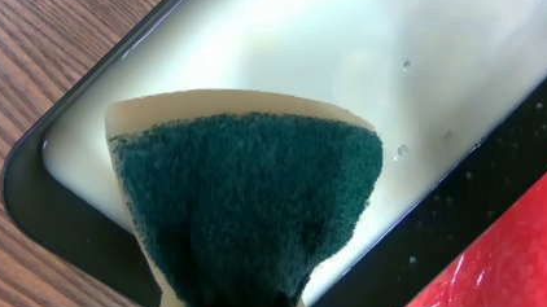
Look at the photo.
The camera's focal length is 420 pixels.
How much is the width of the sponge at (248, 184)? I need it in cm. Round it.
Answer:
4 centimeters wide.
